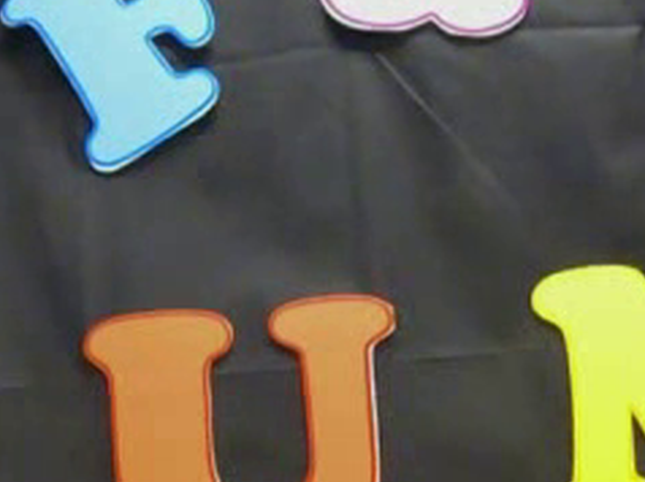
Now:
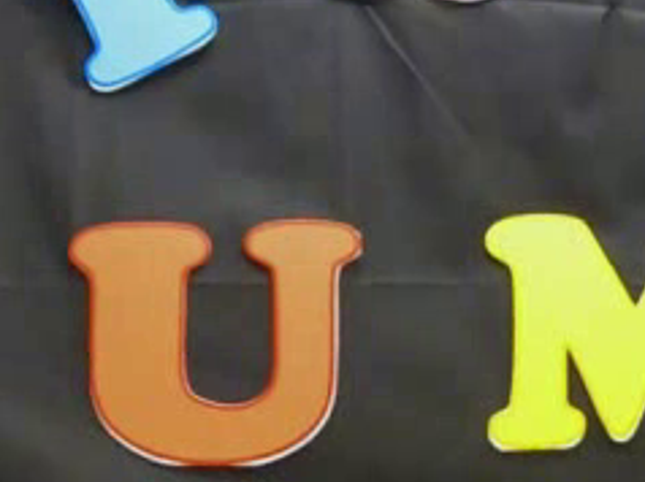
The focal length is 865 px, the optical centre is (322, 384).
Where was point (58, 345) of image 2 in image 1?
[80, 447]
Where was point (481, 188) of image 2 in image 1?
[522, 242]
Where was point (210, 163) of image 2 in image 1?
[226, 241]
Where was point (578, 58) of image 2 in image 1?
[614, 86]
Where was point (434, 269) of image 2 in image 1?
[478, 338]
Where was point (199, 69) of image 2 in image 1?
[204, 138]
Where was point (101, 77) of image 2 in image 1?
[103, 155]
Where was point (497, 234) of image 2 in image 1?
[544, 292]
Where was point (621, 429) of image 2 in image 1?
out of view
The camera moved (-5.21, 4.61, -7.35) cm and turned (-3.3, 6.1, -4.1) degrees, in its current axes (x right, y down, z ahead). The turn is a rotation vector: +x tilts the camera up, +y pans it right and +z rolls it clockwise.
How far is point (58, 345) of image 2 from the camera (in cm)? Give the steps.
Match in image 1: (80, 447)
Lens distortion: too large to triangulate
Depth by eye ≈ 90.2 cm
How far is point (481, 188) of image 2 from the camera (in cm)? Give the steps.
Match in image 1: (522, 242)
Lens distortion: too large to triangulate
Depth by eye ≈ 90.3 cm
